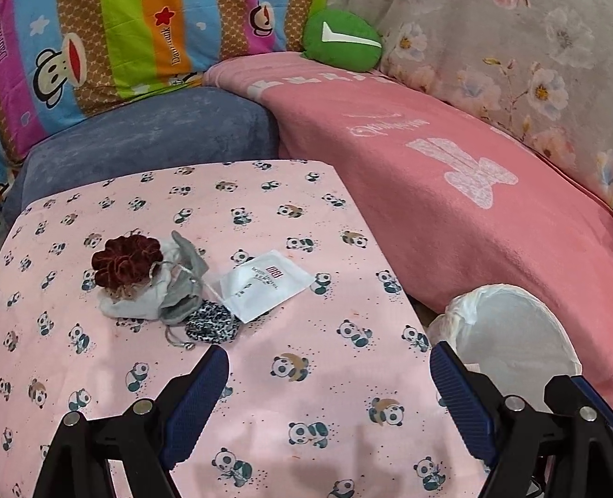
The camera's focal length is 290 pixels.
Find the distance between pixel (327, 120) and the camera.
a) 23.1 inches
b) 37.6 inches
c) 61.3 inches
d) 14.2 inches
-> a)
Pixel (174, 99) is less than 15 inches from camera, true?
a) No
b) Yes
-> a)
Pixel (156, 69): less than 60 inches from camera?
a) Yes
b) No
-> a)
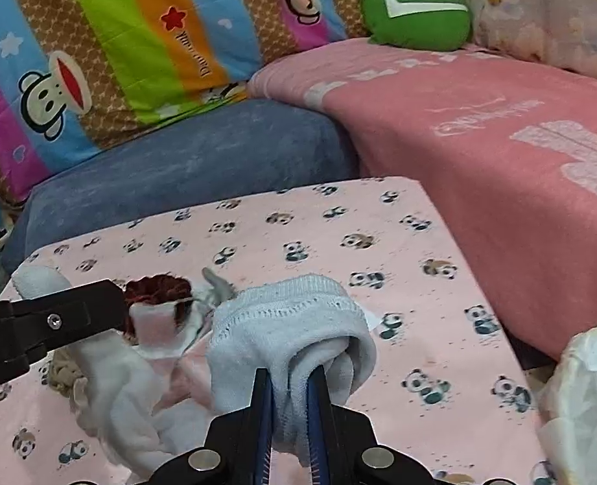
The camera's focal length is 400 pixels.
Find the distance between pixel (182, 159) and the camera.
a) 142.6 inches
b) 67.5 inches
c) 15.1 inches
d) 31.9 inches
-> d)
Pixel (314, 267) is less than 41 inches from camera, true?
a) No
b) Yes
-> b)
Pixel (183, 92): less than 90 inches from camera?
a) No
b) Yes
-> b)
